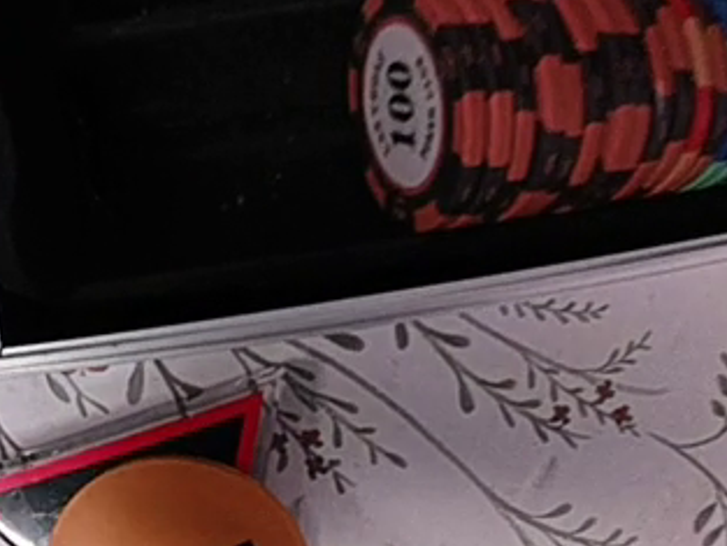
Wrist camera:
Query: Does the camera see pixel (84, 433) from a shorter distance than pixel (400, 47)? Reply YES or NO.
Result: NO
Query: Can you tell me which is farther away, pixel (45, 391) or pixel (593, 180)? Reply in plain English.
Result: I'd go with pixel (45, 391).
Query: Give the depth of pixel (444, 77) relative to the camera. Reply in plain English.
Result: Maybe 4.2 in.
